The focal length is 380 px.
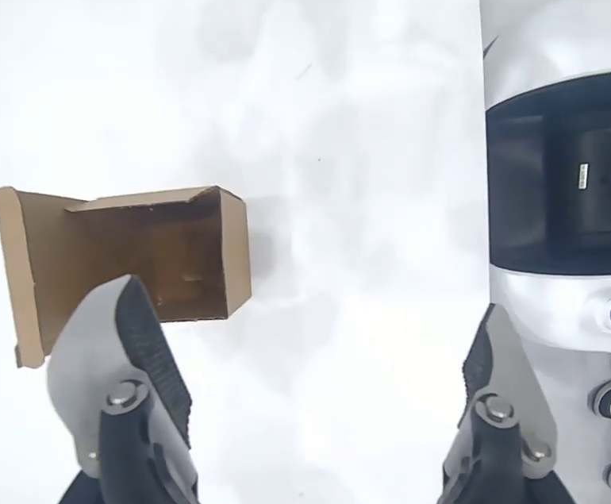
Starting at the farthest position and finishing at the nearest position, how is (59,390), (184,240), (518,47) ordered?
(518,47) → (184,240) → (59,390)

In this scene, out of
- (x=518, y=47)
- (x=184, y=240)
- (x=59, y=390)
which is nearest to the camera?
(x=59, y=390)

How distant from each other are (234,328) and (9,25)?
30.7cm

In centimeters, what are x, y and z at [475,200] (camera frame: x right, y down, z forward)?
(14.1, -4.3, 31.6)

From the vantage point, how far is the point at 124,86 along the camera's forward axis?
0.32 meters

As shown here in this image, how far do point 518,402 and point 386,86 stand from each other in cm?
28.3

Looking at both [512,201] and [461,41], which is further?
[512,201]

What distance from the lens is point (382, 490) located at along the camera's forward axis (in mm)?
327

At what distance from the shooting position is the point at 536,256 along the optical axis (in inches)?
22.86

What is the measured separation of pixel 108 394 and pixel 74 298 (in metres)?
0.15

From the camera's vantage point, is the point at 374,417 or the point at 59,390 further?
the point at 374,417

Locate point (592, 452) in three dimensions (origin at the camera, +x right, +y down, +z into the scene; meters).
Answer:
(0.804, 0.556, 0.957)

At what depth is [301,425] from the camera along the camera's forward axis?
0.33 metres

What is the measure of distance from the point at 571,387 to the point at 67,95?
47.17 inches

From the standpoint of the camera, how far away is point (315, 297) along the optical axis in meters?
0.32

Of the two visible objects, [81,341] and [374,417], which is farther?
[374,417]

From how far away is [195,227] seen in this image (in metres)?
0.30

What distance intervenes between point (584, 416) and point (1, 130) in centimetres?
131.0

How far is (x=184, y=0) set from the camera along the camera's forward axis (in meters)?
0.31

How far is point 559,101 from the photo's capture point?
604 mm

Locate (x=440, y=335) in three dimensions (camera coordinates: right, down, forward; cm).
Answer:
(11.8, 7.2, 32.1)

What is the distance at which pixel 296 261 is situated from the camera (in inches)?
12.60

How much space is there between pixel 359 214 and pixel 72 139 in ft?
0.80
